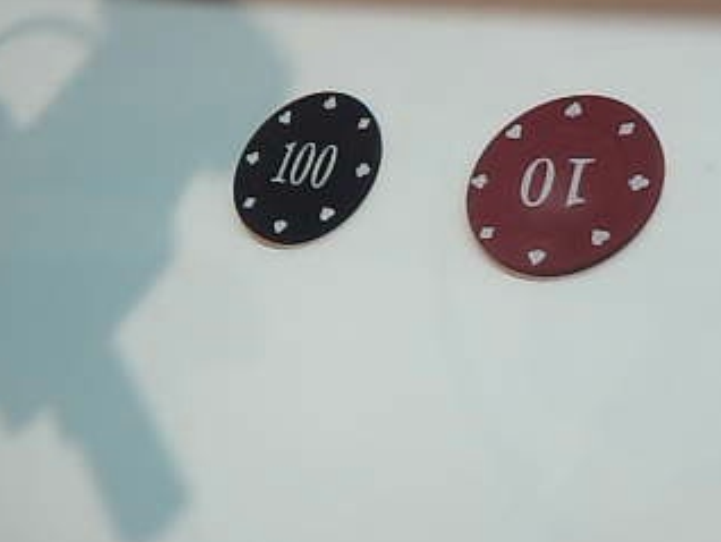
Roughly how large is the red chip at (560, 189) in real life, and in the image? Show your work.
Physical size: about 3.8 cm
Edge pixels: (482, 242), (650, 130)
Apparent size = sqrt((650 - 482)^2 + (242 - 130)^2) = 202 px
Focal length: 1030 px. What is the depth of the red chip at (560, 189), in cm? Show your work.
Distance = focal length * physical size / apparent size = 1030 * 3.8 / 202 = 19.4 cm
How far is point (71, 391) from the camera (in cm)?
25.3
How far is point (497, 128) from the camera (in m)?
0.216
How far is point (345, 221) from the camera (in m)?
0.228
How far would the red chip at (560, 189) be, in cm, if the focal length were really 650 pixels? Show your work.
Distance = focal length * physical size / apparent size = 650 * 3.8 / 202 = 12.2 cm
